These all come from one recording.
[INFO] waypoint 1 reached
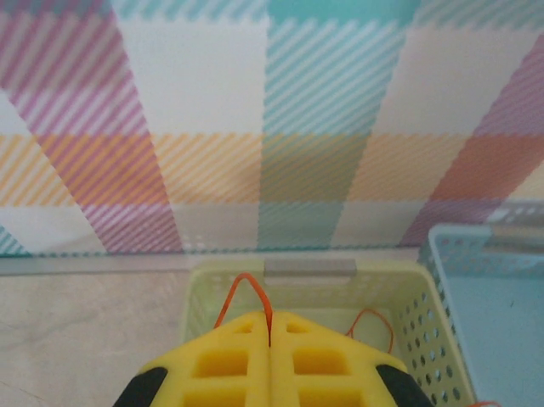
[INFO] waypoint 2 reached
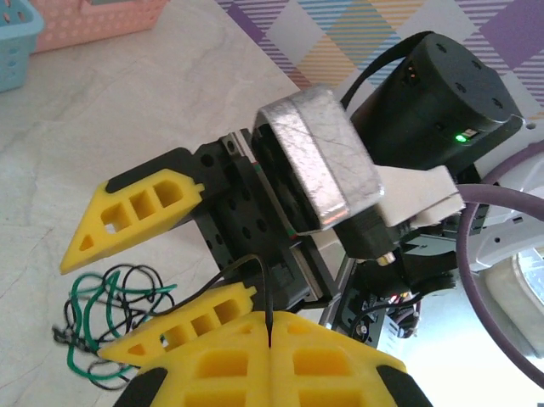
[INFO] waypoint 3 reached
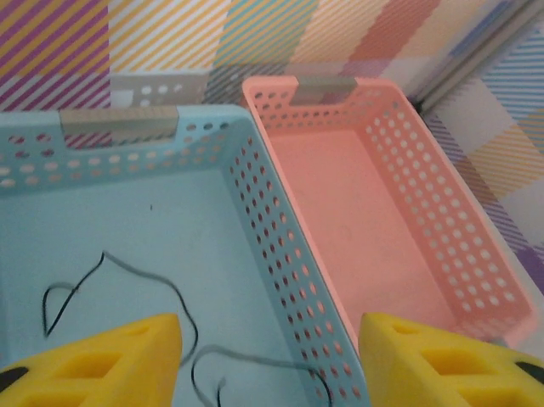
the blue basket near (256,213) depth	11.7 in
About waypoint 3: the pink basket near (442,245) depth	14.8 in
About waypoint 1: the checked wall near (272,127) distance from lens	10.2 in
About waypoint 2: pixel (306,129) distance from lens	3.8 in
